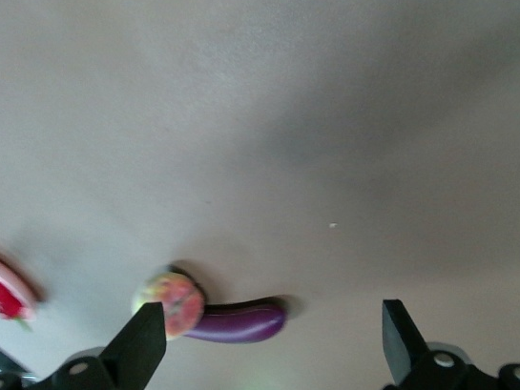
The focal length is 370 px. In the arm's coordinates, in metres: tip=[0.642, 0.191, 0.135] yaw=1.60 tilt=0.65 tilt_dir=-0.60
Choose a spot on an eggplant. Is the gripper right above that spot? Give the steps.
Eggplant: pixel (236, 319)
Spot straight below the gripper: (356, 154)
Gap right in the picture: about -0.112 m
Gap up in the picture: about -0.236 m
Picture right, in the arm's axes = (cos(yaw), sin(yaw)) = (cos(1.60), sin(1.60)) = (-0.029, 1.000)
Picture up, in the arm's axes = (-sin(yaw), cos(yaw)) = (-1.000, -0.029)
Move = gap right * picture right + gap up * picture up = -0.112 * (-0.029, 1.000) + (-0.236) * (-1.000, -0.029) = (0.239, -0.105) m
New position = tip + move = (0.642, 0.191) + (0.239, -0.105) = (0.881, 0.086) m
Distance to move = sqrt(0.239^2 + (-0.105)^2) = 0.261 m
Lined up (within 0.02 m)? 0.261 >= 0.02, so no
